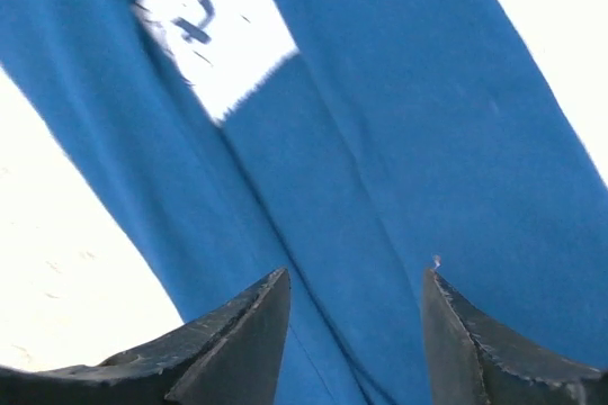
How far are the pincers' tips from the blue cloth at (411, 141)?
That's about 10.5 cm.
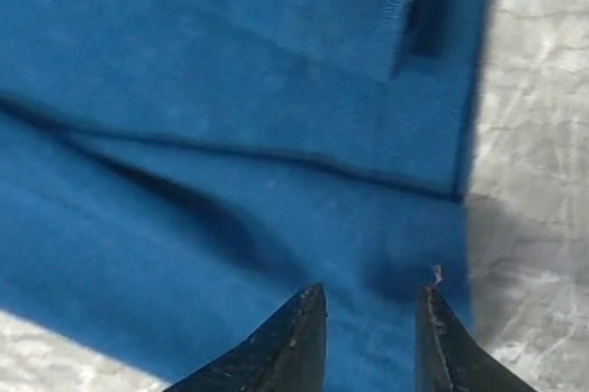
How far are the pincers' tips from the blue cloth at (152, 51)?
That's about 8.2 cm.
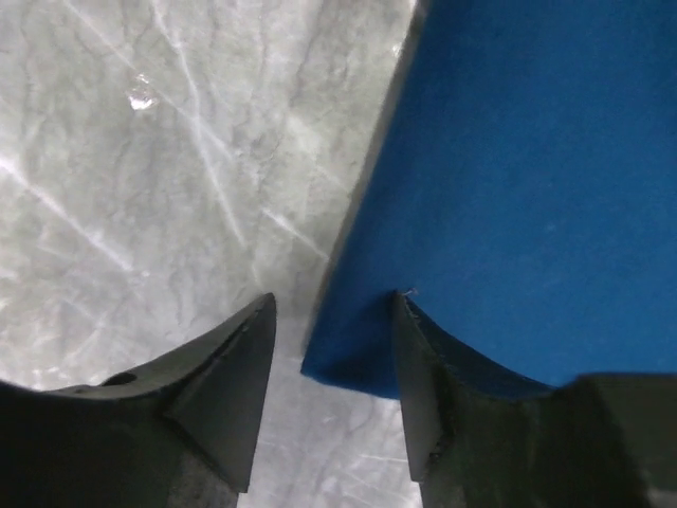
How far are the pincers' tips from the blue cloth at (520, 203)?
That's about 7.2 cm.
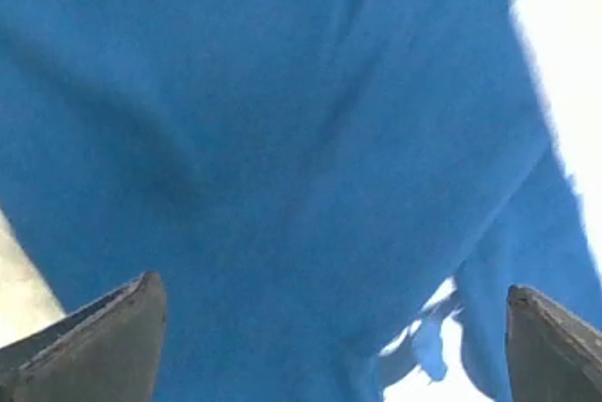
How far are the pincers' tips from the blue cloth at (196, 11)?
That's about 15.0 cm.
